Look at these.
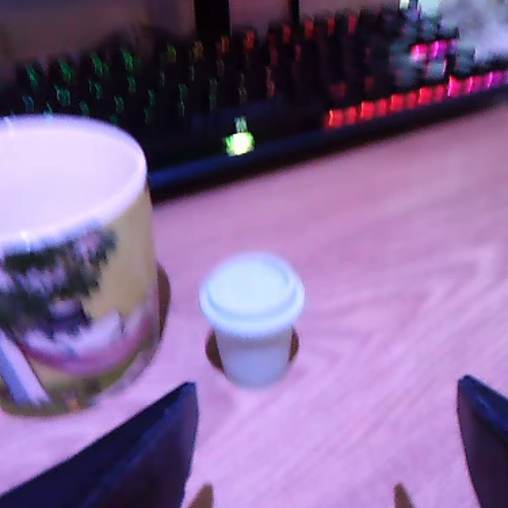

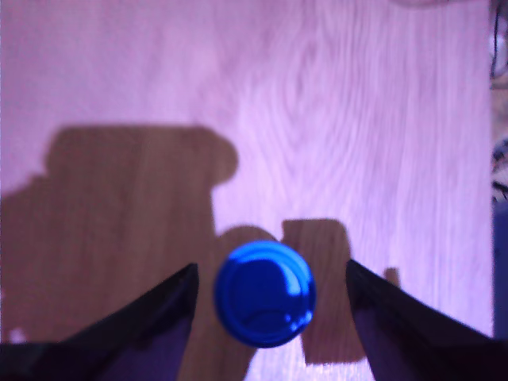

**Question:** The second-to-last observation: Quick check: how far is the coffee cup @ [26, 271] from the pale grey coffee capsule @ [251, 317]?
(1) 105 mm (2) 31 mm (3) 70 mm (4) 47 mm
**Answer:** 3

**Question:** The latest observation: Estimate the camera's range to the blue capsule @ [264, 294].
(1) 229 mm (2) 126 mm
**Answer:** 2

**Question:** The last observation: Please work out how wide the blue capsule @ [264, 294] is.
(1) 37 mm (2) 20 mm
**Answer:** 1

